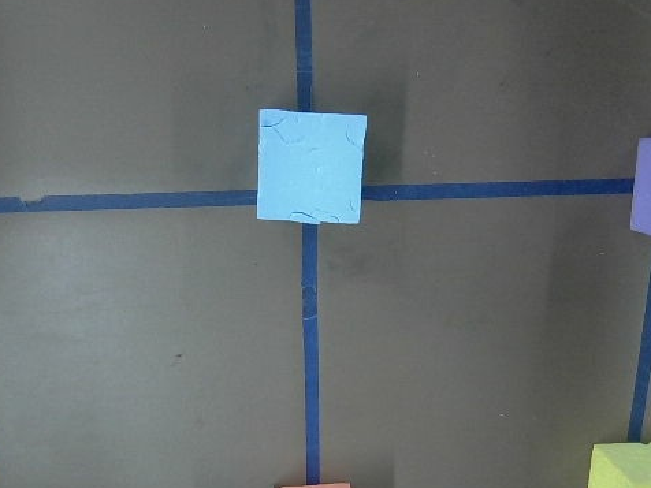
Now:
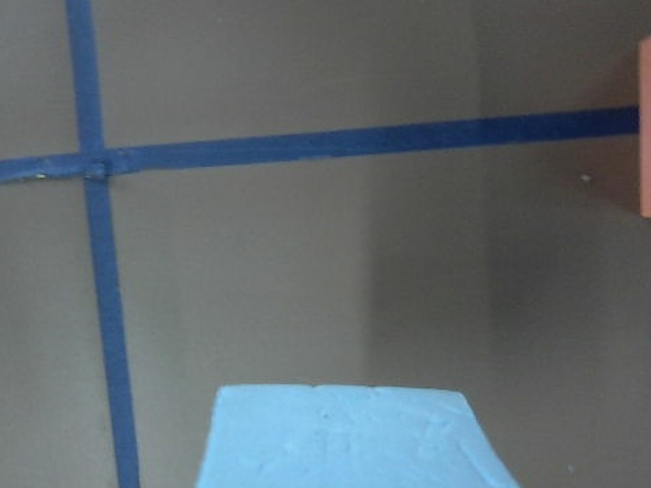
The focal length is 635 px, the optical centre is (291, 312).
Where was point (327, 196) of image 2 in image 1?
out of view
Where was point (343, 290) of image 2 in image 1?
out of view
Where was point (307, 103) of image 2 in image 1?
out of view
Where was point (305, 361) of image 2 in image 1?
out of view
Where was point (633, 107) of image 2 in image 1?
out of view
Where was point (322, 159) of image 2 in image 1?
out of view
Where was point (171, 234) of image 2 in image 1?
out of view
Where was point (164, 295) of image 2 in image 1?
out of view
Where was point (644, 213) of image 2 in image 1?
out of view
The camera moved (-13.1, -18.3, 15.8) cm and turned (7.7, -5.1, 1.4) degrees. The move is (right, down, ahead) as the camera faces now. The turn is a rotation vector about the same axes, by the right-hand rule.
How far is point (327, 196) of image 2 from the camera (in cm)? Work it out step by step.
In image 1: out of view, so can't triangulate
Depth ≈ 24.6 cm
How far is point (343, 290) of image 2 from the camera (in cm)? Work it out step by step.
In image 1: out of view, so can't triangulate
Depth ≈ 25.1 cm
